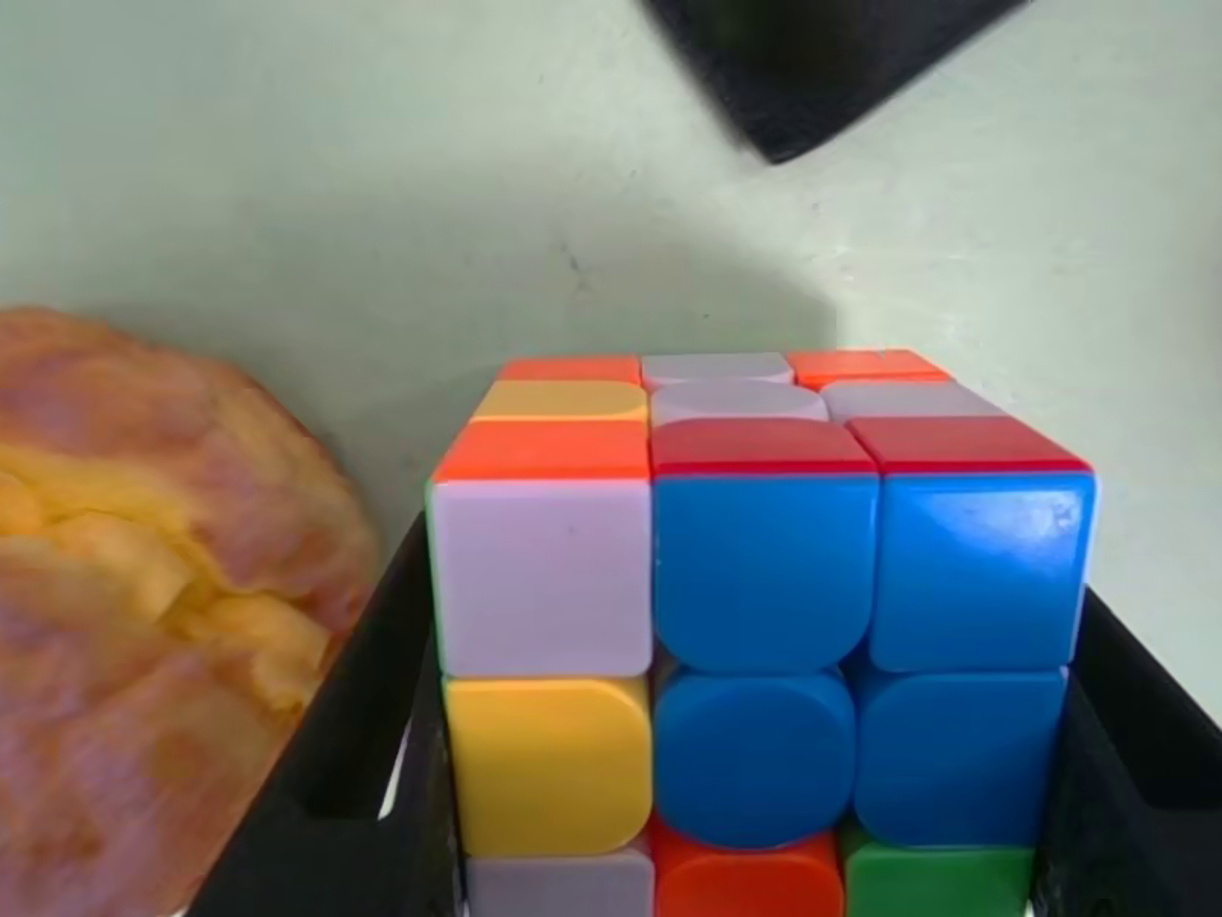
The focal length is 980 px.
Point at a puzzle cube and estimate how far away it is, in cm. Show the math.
Location: (753, 731)
Endpoints: (654, 757), (855, 759)
Size in the image = sqrt((855 - 654)**2 + (759 - 757)**2) = 201 px
Real size ~ 2.0 cm
Distance from the camera = focal length * real size / size in the image = 980 * 2.0 / 201 = 9.8 cm
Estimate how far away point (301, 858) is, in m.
0.08
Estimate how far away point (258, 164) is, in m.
0.13
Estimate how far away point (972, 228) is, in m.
0.14
